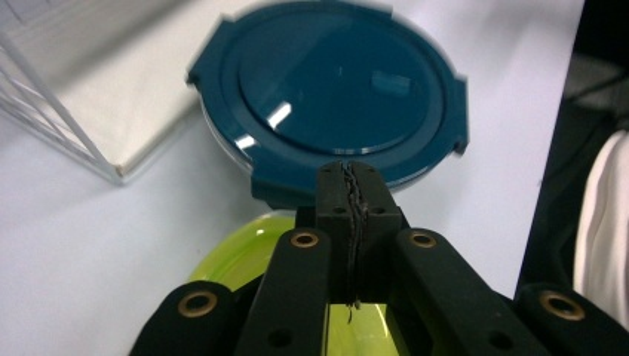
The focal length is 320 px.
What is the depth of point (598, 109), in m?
0.332
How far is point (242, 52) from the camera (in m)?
0.174
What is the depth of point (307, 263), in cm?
6.6
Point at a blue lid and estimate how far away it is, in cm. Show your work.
Position in the image: (334, 92)
Edges: (208, 121), (453, 70)
Size in pixels = sqrt((453 - 208)^2 + (121 - 70)^2) = 250 px
True size: about 13.8 cm
Depth = focal length * true size / size in pixels = 320 * 13.8 / 250 = 17.7 cm
